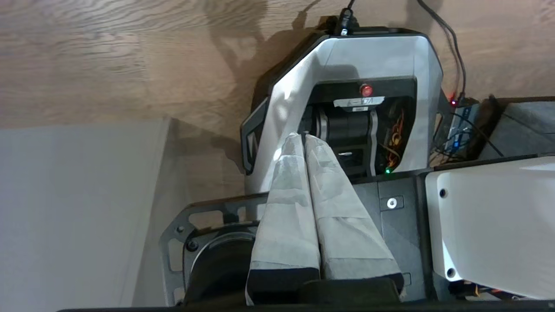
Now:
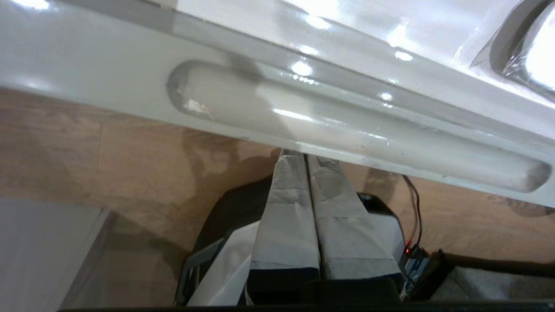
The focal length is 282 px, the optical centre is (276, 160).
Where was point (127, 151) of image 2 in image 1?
[167, 56]
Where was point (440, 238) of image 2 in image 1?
[489, 82]
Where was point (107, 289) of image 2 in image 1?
[190, 190]
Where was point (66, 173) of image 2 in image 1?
[126, 90]
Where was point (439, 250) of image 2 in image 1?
[490, 97]
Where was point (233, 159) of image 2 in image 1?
[258, 41]
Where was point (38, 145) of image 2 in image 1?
[97, 69]
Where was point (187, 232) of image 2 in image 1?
[239, 125]
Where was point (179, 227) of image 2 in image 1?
[231, 121]
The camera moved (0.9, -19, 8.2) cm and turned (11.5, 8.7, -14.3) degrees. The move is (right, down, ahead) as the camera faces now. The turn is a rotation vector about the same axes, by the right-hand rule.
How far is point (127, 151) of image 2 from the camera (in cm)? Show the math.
In image 1: (167, 56)
Lens distortion: small
Corrected for the turn = (167, 56) rotated by (-11.5, -8.7, 14.3) degrees = (147, 83)
Shift in y = 83 - 151 = -68 px
Pixels from centre = 83 - 160 = -77 px
Depth = (focal length * move down - pixels from centre * move ahead) / shift = (282 * (-19) - (-77) * 8.2) / (-68) = (-5358 - (-631.4)) / (-68) = -4726.6 / (-68) = 69.5 cm
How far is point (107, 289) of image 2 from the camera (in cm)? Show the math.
In image 1: (190, 190)
Lens distortion: small
Corrected for the turn = (190, 190) rotated by (-11.5, -8.7, 14.3) degrees = (124, 222)
Shift in y = 222 - 289 = -67 px
Pixels from centre = 222 - 160 = 62 px
Depth = (focal length * move down - pixels from centre * move ahead) / shift = (282 * (-19) - 62 * 8.2) / (-67) = (-5358 - 508.4) / (-67) = -5866.4 / (-67) = 87.6 cm
